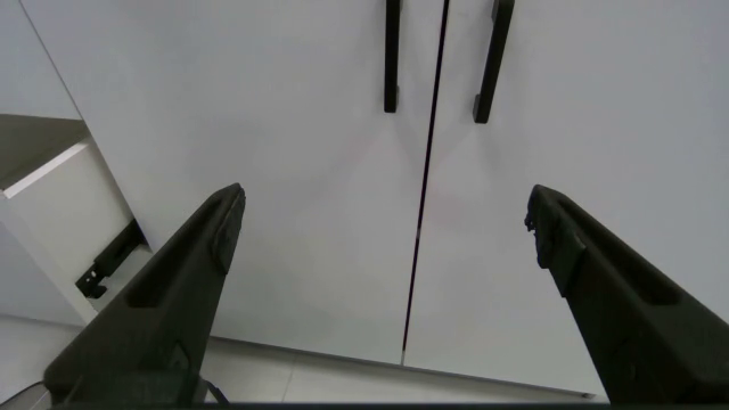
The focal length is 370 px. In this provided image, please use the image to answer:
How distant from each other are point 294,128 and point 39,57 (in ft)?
0.885

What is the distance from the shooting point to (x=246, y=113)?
37.3 cm

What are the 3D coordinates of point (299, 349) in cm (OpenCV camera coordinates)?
(-11.6, 26.6, 68.6)

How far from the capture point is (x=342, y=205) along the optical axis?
433 mm

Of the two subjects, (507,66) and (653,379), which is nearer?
(653,379)

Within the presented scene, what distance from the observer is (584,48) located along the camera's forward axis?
0.938 ft

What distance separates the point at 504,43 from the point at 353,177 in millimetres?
195

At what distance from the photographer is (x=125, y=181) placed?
0.466 metres

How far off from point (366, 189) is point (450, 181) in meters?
0.092

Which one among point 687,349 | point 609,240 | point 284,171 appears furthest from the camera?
point 284,171

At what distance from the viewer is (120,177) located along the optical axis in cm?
46.3

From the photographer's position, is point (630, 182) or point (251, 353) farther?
point (251, 353)

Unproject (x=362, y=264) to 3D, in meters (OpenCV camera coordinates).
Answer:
(0.001, 0.079, 0.497)

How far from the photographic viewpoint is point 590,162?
1.142 ft

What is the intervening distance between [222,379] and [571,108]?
72.1cm

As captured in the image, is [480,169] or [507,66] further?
[480,169]

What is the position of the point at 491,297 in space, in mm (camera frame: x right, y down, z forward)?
(176, 124, 499)

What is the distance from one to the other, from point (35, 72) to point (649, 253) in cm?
69.2

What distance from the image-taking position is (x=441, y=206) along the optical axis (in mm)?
411

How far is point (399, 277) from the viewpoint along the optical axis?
50.3 centimetres

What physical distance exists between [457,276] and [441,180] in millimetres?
156

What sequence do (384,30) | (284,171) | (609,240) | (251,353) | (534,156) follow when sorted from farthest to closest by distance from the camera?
(251,353) → (284,171) → (534,156) → (384,30) → (609,240)

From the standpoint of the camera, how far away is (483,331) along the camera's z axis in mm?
553
